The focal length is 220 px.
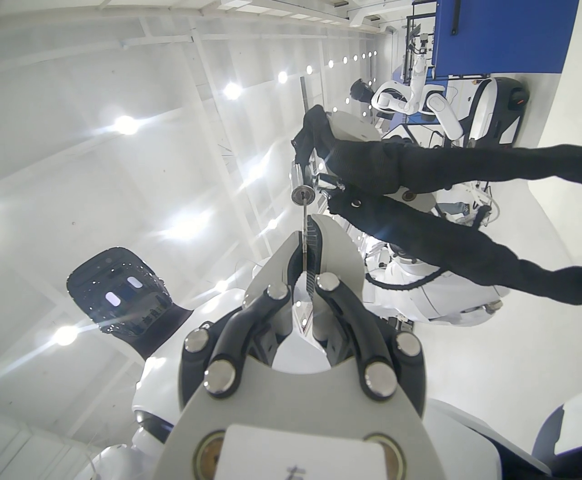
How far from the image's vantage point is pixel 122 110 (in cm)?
257.6

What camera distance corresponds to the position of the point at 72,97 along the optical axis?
85.75 inches

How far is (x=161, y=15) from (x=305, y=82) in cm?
315.0

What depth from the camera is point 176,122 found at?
3085 millimetres

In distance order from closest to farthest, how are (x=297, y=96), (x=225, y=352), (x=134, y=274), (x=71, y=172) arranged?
(x=225, y=352) < (x=134, y=274) < (x=71, y=172) < (x=297, y=96)

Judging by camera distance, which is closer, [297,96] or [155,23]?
[155,23]

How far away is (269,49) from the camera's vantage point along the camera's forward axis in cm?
402.0

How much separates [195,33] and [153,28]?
617mm

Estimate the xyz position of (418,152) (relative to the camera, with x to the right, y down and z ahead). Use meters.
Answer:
(0.075, -0.047, 0.137)

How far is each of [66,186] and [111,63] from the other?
1.56 m

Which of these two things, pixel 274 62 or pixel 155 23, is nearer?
pixel 155 23

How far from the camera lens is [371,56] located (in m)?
6.33

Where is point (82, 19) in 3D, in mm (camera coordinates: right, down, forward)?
(-2376, -2254, 2003)

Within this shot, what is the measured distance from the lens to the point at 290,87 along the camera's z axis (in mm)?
4623

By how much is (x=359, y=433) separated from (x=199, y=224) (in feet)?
12.96

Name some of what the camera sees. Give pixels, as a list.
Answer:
- lock (302, 195)
- key (305, 221)

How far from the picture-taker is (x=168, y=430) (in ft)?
0.99

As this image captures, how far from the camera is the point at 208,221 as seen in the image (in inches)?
146.96
